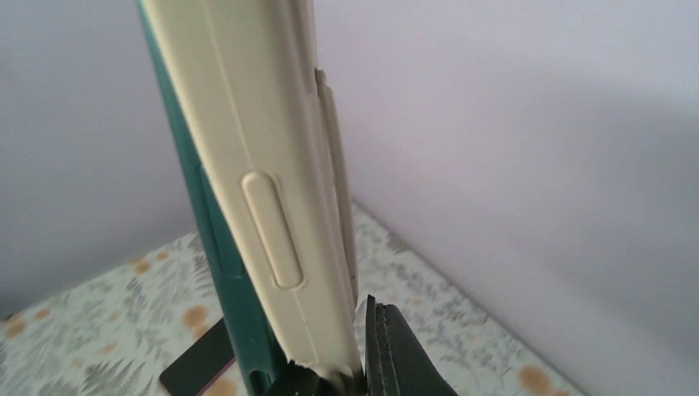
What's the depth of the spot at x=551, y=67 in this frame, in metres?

0.325 m

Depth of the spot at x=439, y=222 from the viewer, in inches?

22.5 in

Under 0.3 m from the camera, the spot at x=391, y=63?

no

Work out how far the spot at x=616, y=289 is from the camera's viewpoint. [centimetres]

36.7 cm

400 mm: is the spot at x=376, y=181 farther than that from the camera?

yes

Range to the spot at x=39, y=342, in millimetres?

569 mm

